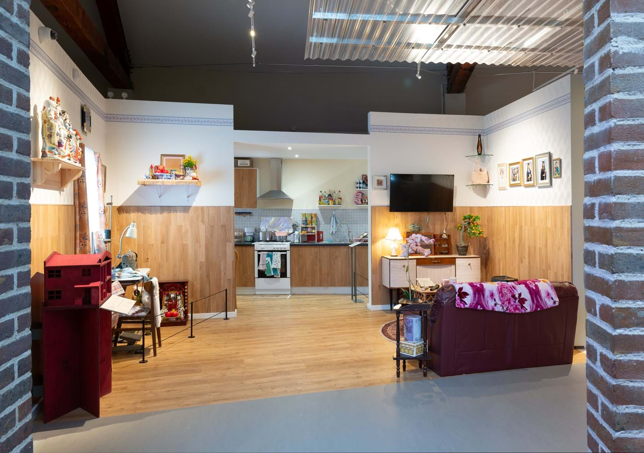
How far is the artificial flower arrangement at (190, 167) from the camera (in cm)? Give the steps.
Opposite edges: (189, 155), (191, 179)
Real size ~ 33.7 cm
Apparent size = sqrt((191 - 189)**2 + (179 - 155)**2) = 24 px
Focal length ~ 390 px
Depth = focal length * real size / apparent size = 390 * 33.7 / 24 = 547.6 cm
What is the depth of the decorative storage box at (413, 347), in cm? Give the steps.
Opposite edges: (399, 348), (423, 348)
Real size ~ 21.6 cm
Apparent size = 423 - 399 = 24 px
Depth = focal length * real size / apparent size = 390 * 21.6 / 24 = 351.0 cm
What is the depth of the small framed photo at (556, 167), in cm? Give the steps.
Opposite edges: (556, 158), (557, 178)
Real size ~ 24.6 cm
Apparent size = sqrt((557 - 556)**2 + (178 - 158)**2) = 20 px
Depth = focal length * real size / apparent size = 390 * 24.6 / 20 = 479.7 cm
